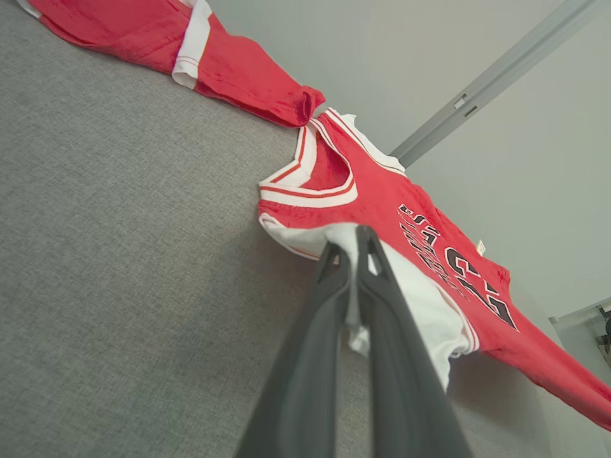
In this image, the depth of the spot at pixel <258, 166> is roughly 10in.
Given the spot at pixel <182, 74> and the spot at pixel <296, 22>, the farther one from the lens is the spot at pixel <296, 22>.
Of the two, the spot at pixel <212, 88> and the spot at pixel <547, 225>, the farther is the spot at pixel <547, 225>.
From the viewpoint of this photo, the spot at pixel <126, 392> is 6in away.
